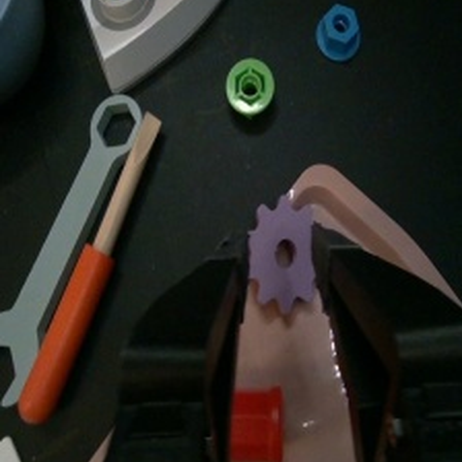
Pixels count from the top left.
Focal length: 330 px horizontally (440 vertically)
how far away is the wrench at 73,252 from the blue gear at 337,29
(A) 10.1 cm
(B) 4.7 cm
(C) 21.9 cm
(C) 21.9 cm
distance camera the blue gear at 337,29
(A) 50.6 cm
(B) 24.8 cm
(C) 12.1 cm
(B) 24.8 cm
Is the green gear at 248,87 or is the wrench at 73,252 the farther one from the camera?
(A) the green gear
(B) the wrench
(A) the green gear
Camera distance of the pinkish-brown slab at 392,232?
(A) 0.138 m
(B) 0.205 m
(B) 0.205 m
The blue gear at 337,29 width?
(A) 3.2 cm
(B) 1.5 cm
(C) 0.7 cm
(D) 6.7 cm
(A) 3.2 cm
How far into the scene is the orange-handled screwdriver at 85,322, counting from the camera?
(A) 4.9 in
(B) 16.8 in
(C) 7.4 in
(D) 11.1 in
(C) 7.4 in
